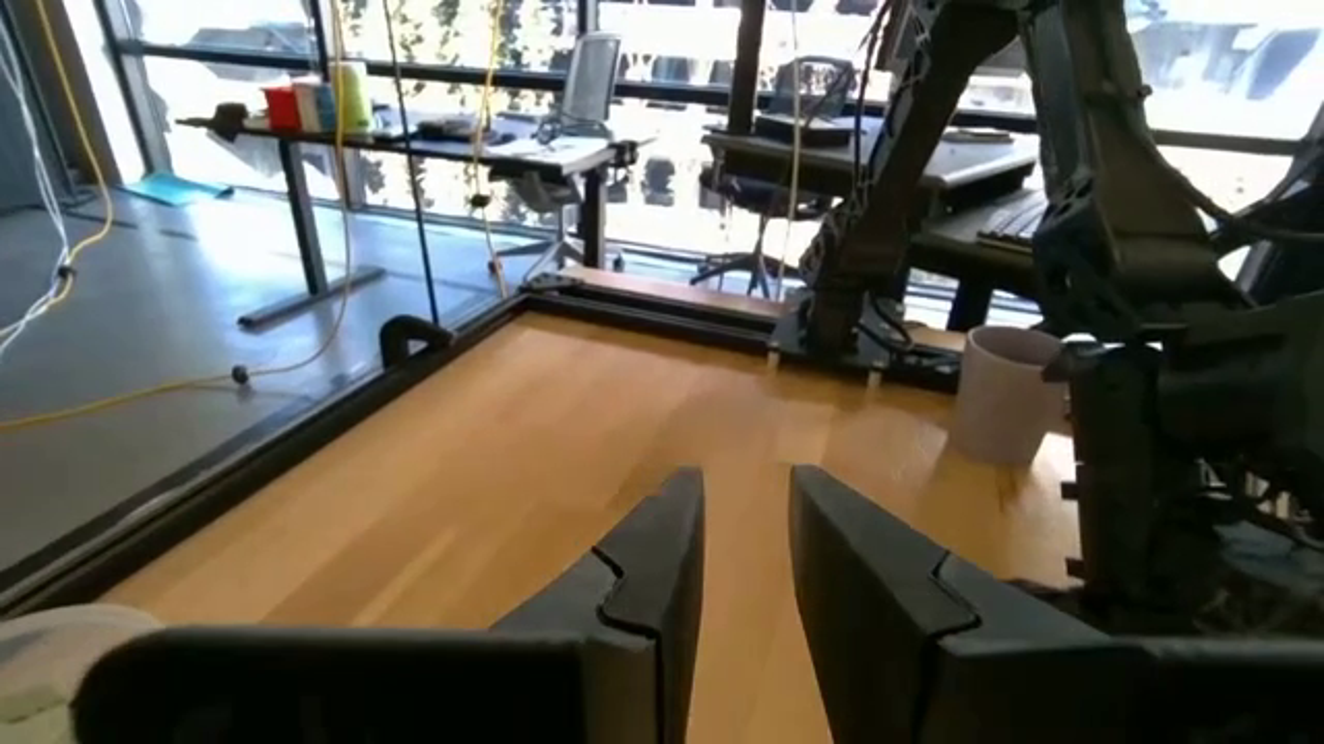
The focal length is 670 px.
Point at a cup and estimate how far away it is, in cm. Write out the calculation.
Position in the image: (1008, 404)
Edges: (999, 463), (1021, 330)
Size in the image = √((1021 − 999)² + (463 − 330)²) = 135 px
Real size ≈ 12.2 cm
Depth = focal length × real size / size in the image = 670 × 12.2 / 135 = 60.5 cm
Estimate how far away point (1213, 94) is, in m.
2.799
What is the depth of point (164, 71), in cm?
402.2
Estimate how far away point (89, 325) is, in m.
2.654
